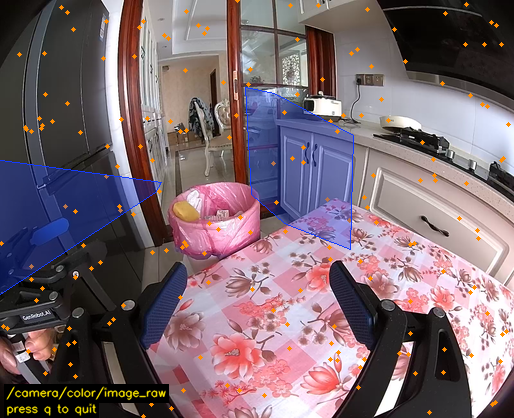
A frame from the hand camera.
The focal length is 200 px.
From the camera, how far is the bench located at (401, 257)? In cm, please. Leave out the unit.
36.7

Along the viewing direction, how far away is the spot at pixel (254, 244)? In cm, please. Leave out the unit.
45.0

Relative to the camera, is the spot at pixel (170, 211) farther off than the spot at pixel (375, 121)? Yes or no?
no

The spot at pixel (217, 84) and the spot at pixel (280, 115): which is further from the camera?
spot at pixel (217, 84)

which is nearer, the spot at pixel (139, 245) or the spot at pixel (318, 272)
spot at pixel (318, 272)

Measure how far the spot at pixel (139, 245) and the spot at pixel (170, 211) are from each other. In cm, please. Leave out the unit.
102.8

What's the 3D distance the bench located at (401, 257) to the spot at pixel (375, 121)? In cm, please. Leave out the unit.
115.1

